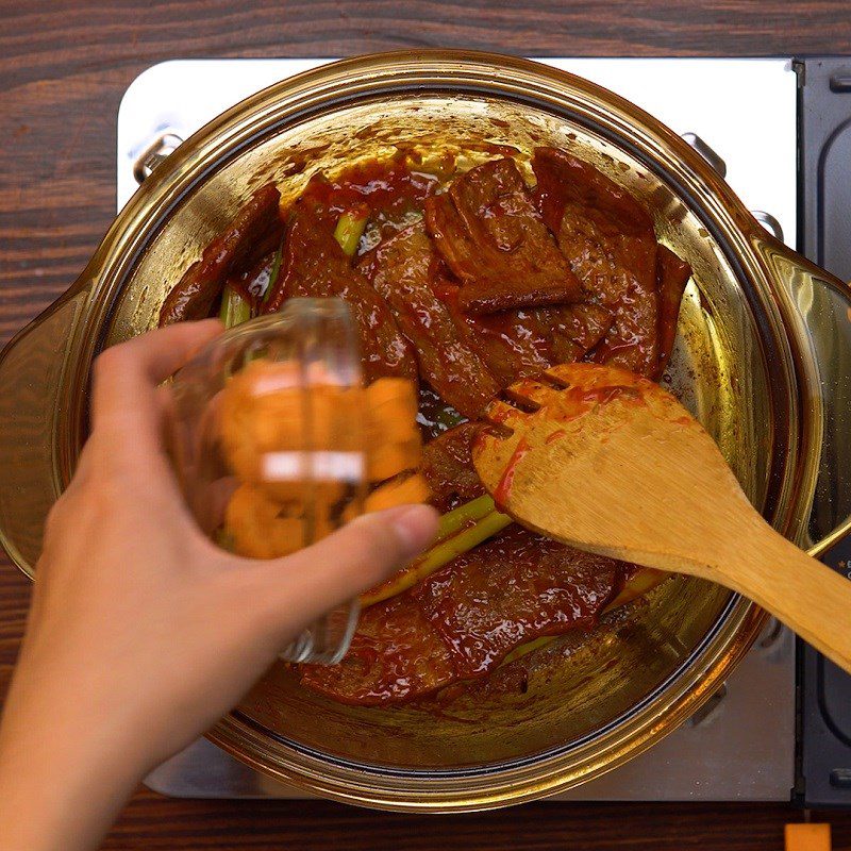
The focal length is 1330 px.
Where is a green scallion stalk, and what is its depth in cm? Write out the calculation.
Position in the image: (437, 557)
Endpoints: (361, 604), (506, 515)
Apparent span = √((506 − 361)² + (604 − 515)²) = 170 px
Physical span ≈ 5.5 cm
Distance = focal length × physical span ÷ apparent span = 1330 × 5.5 ÷ 170 = 43.0 cm
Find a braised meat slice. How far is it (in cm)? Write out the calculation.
Position in the image: (468, 618)
Endpoints: (309, 686), (611, 559)
Apparent span = √((611 − 309)² + (686 − 559)²) = 328 px
Physical span ≈ 10.5 cm
Distance = focal length × physical span ÷ apparent span = 1330 × 10.5 ÷ 328 = 42.6 cm
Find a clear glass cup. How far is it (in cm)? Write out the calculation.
Position in the image: (278, 443)
Endpoints: (268, 318), (294, 660)
Apparent span = √((294 − 268)² + (660 − 318)²) = 343 px
Physical span ≈ 8.6 cm
Distance = focal length × physical span ÷ apparent span = 1330 × 8.6 ÷ 343 = 33.3 cm
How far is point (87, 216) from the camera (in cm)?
46.3
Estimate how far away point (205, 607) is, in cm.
31.6
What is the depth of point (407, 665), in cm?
42.0
